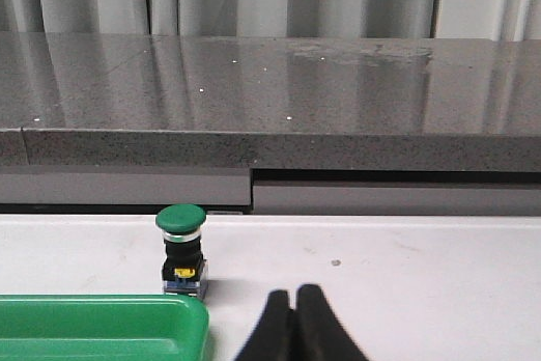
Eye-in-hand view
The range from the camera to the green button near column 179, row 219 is 0.394 metres.
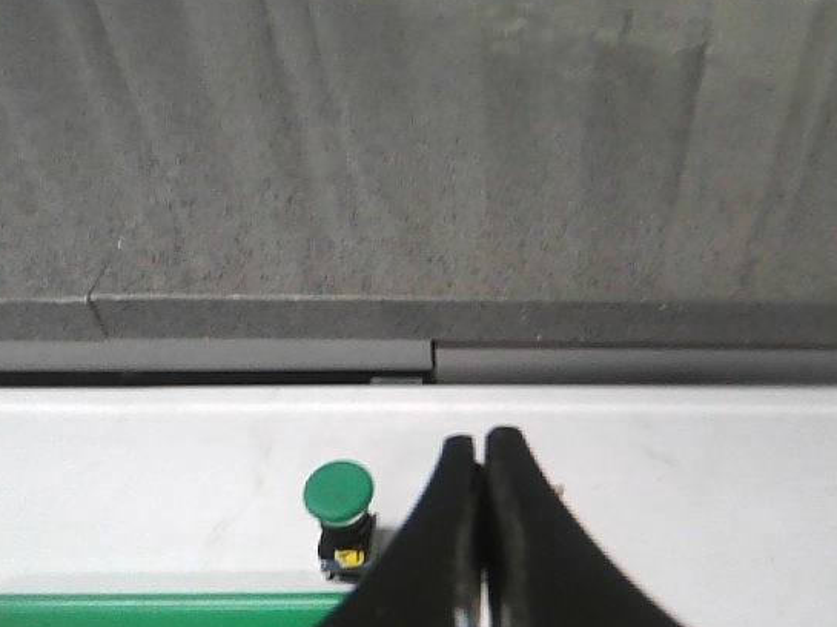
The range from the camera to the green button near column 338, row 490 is 0.418 metres.
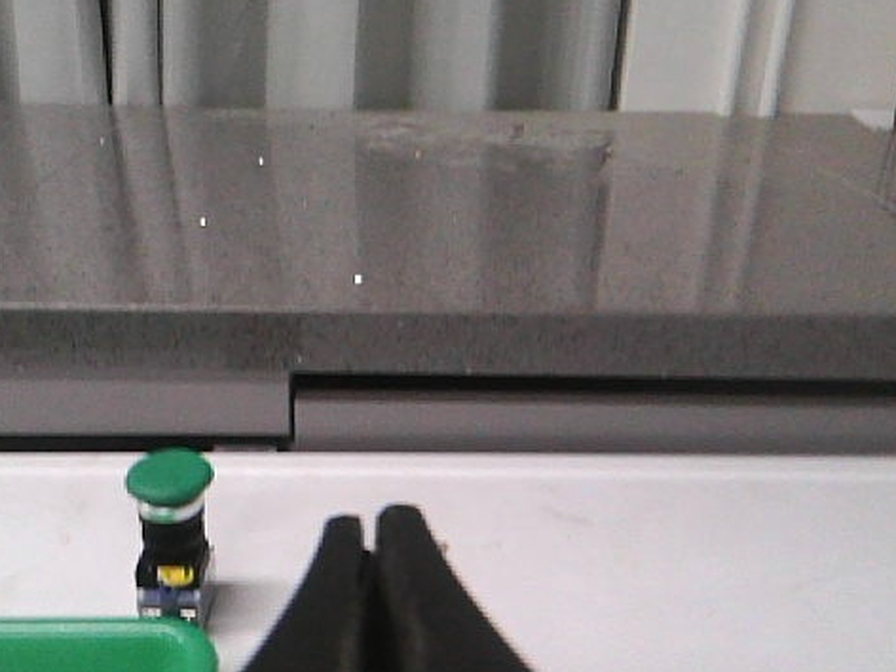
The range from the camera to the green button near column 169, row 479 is 0.412 metres.
